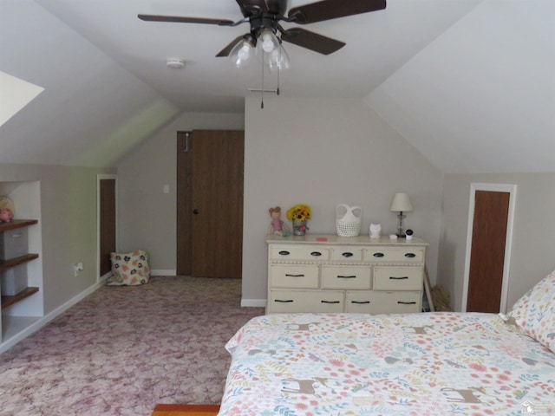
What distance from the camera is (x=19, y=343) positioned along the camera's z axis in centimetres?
301

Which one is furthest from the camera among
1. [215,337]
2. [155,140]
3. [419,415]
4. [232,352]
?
[155,140]

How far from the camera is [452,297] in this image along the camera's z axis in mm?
3629

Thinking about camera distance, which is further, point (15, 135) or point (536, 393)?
point (15, 135)

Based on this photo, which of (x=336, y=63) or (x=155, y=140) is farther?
(x=155, y=140)

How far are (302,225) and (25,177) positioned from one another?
251cm

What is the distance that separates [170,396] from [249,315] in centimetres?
145

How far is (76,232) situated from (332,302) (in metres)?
2.80

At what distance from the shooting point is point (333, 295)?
3.47 meters

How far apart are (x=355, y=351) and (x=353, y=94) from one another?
266 cm

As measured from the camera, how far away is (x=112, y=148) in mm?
4297

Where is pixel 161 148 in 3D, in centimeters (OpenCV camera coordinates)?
(-159, -82, 509)

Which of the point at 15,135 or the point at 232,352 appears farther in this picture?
the point at 15,135

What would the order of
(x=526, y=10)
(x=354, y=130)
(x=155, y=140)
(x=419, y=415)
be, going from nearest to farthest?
1. (x=419, y=415)
2. (x=526, y=10)
3. (x=354, y=130)
4. (x=155, y=140)

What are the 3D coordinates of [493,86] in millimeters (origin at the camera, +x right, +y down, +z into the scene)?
(1237, -697, 2115)

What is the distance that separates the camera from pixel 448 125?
2.92 meters

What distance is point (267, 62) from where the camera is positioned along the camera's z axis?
1.84 metres

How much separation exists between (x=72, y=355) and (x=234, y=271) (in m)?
2.43

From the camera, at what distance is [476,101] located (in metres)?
2.37

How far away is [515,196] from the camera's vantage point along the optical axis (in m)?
2.66

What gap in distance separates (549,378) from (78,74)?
10.1 ft

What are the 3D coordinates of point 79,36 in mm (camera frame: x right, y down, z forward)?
(-1181, -1021, 2205)

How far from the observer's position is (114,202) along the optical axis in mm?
5016
